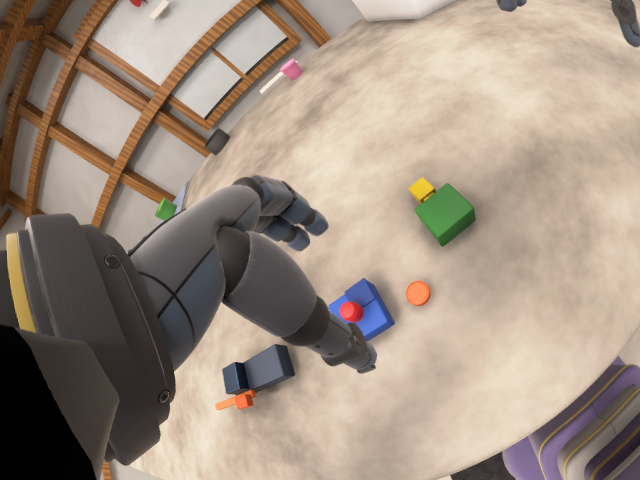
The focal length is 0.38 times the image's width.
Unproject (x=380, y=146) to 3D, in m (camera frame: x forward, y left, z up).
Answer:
(0.391, -0.106, 0.163)

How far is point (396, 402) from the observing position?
0.693 feet

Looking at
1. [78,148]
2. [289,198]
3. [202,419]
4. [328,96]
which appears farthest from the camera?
[78,148]

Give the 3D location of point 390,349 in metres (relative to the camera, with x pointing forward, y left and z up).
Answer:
(0.245, -0.079, -0.123)

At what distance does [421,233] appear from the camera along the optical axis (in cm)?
28.2

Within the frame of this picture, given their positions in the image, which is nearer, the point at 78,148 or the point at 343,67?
the point at 343,67

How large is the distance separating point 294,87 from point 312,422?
1.03 meters

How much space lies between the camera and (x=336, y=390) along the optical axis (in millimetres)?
259

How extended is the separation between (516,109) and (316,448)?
56.2 cm

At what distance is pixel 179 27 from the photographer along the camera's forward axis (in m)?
1.00

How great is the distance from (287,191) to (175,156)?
2.15 meters

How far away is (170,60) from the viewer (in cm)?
115.5

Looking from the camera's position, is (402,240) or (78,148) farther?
(78,148)

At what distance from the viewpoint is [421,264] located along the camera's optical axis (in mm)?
266

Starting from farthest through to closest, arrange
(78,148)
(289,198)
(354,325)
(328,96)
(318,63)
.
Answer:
(78,148), (318,63), (328,96), (289,198), (354,325)

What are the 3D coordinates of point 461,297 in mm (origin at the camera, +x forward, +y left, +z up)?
(221, -150, -61)

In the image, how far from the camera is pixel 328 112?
1.833 ft

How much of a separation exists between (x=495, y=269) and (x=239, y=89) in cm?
193.3

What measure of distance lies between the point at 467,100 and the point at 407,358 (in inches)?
16.01

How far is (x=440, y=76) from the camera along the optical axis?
0.37 m

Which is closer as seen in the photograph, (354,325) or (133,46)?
(354,325)

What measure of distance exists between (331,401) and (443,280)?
0.654ft

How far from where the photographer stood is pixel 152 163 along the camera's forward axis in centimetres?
170.5
